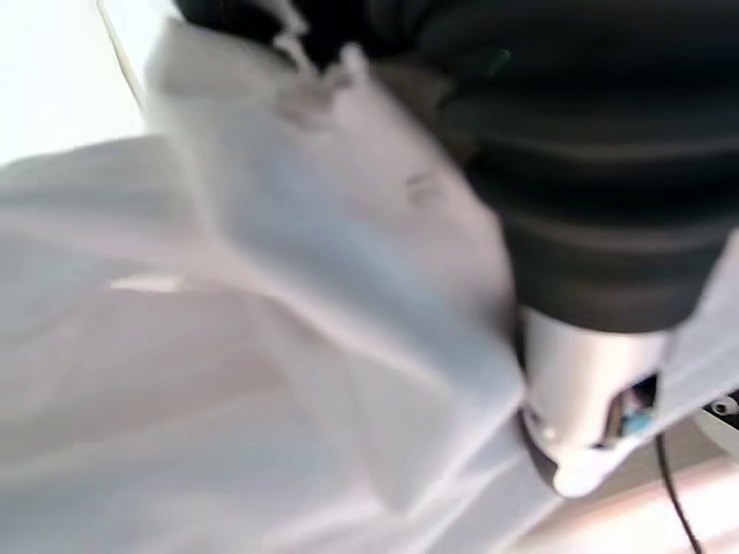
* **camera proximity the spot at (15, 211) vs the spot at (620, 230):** The spot at (620, 230).
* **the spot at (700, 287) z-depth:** 3.0 inches.
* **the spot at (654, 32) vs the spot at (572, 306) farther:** The spot at (572, 306).
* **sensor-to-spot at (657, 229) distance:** 2.5 inches.
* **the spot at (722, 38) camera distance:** 2.2 inches.
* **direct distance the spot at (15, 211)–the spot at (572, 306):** 6.9 inches.
